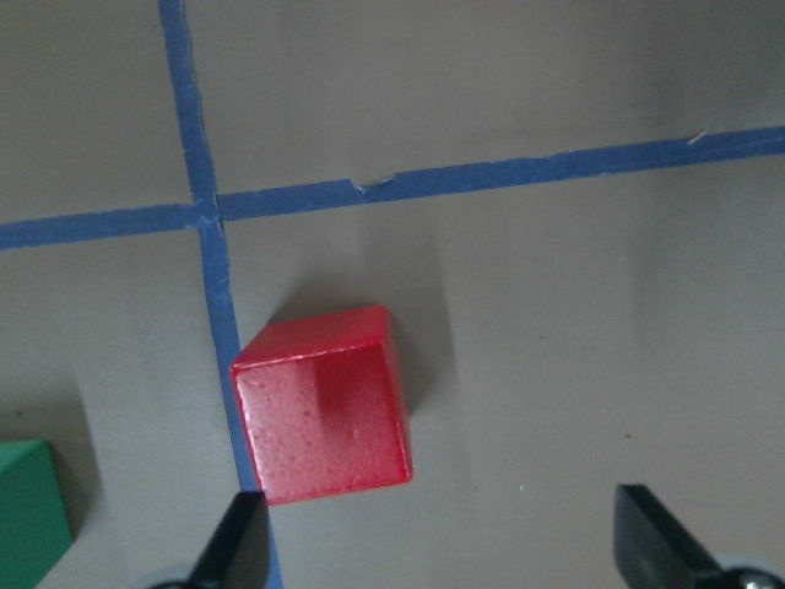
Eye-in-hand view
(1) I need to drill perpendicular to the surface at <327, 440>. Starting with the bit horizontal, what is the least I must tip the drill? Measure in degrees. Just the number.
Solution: 90
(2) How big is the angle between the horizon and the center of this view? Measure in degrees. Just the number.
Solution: 79
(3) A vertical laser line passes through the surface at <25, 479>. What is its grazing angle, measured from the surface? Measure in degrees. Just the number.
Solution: 0
